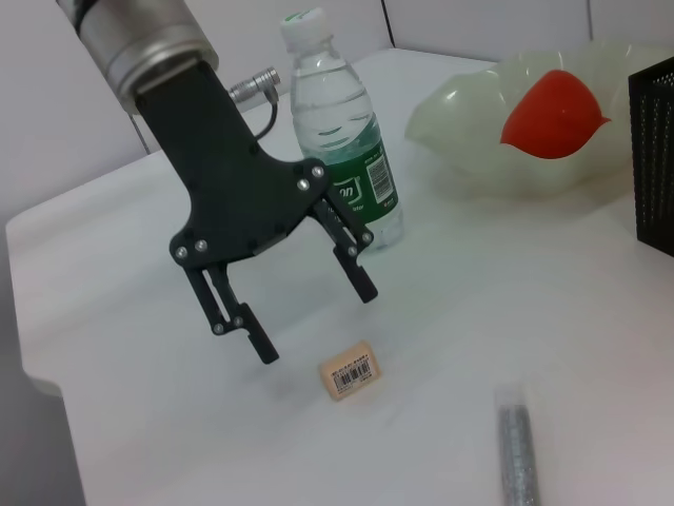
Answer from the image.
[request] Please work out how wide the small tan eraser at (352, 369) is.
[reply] My estimate is 3.3 cm.
